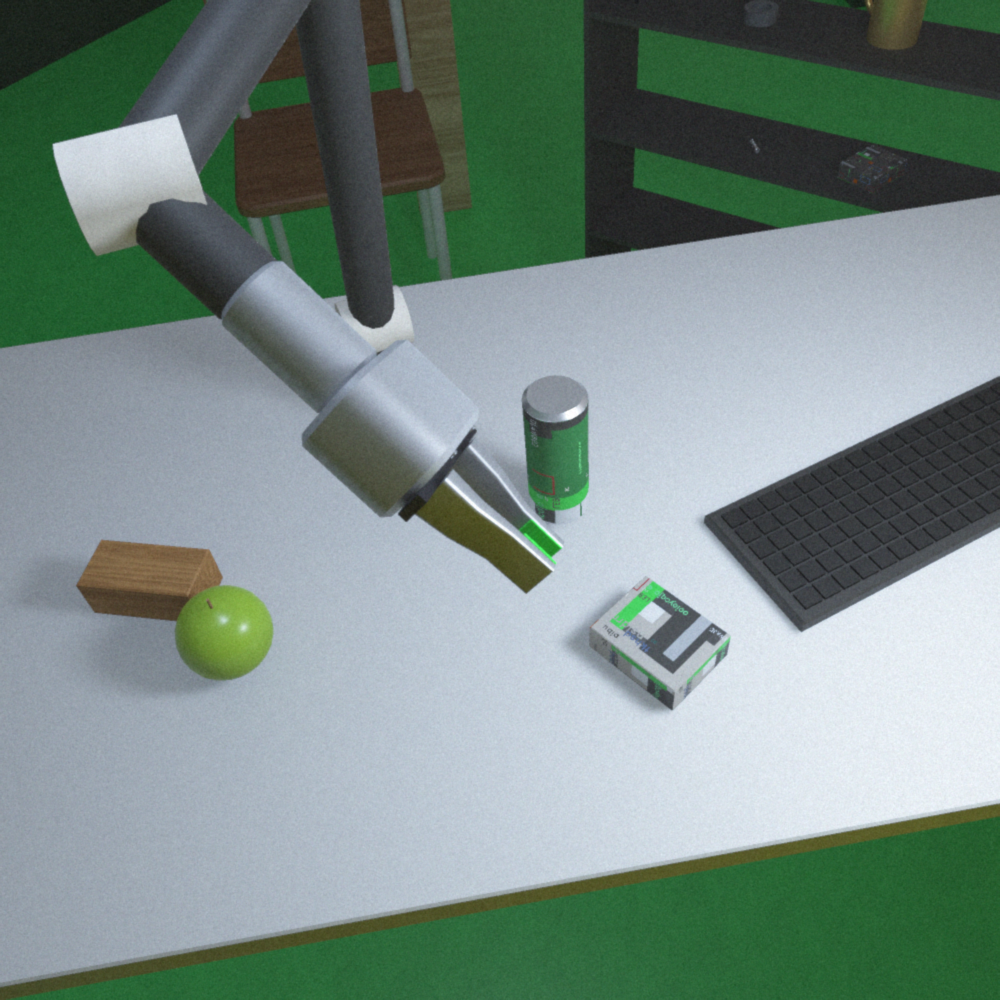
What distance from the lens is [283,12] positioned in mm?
491

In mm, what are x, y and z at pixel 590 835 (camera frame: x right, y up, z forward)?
(62, -232, 661)

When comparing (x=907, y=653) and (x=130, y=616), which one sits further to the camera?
(x=130, y=616)

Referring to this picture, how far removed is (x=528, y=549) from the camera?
1.536ft

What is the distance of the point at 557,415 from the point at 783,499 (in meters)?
0.226

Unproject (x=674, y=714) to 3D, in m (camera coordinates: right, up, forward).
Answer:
(0.130, -0.160, 0.716)

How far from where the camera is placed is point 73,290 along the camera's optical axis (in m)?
2.600

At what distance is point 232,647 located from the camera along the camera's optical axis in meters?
0.720

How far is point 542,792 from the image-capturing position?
0.683 m

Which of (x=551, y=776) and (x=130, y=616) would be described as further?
(x=130, y=616)

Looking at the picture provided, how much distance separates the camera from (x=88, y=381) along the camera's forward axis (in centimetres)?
101.9

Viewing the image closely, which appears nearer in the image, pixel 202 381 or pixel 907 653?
pixel 907 653

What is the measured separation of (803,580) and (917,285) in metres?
0.441

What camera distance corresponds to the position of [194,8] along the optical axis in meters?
3.811

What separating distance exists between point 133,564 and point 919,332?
78.6cm

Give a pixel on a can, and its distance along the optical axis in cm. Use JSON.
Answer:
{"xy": [557, 448], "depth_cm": 76.7}

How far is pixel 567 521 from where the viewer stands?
2.747 ft

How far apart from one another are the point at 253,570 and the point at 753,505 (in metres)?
0.436
